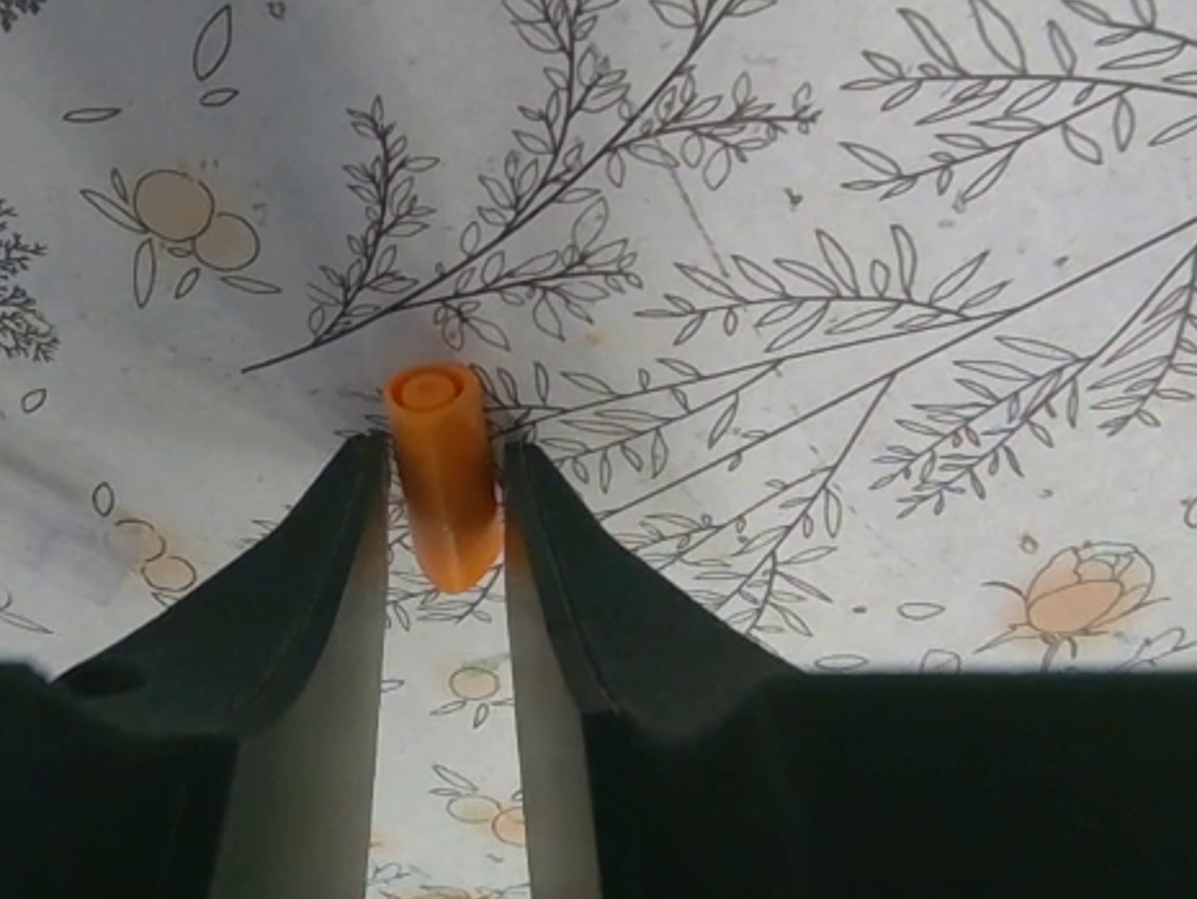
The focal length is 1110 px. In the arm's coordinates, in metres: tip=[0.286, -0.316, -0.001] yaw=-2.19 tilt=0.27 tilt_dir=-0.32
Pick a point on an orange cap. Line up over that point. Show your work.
Orange cap: at (433, 395)
Going straight down, the gripper lands at: (450, 455)
Gap right in the image ≈ -0.001 m
Gap up in the image ≈ 0.012 m
Image right, in the arm's axes = (cos(yaw), sin(yaw)) = (cos(-2.19), sin(-2.19)) = (-0.580, -0.814)
Image up, in the arm's axes = (-sin(yaw), cos(yaw)) = (0.814, -0.580)
Move = gap right × image right + gap up × image up = -0.001 × (-0.580, -0.814) + 0.012 × (0.814, -0.580) = (0.010, -0.006) m
Target = tip + move = (0.286, -0.316) + (0.010, -0.006) = (0.296, -0.322) m
Distance to move = √(0.010² + (-0.006)²) = 0.012 m
Lined up before moving (within 0.02 m)? 0.012 < 0.02, so yes
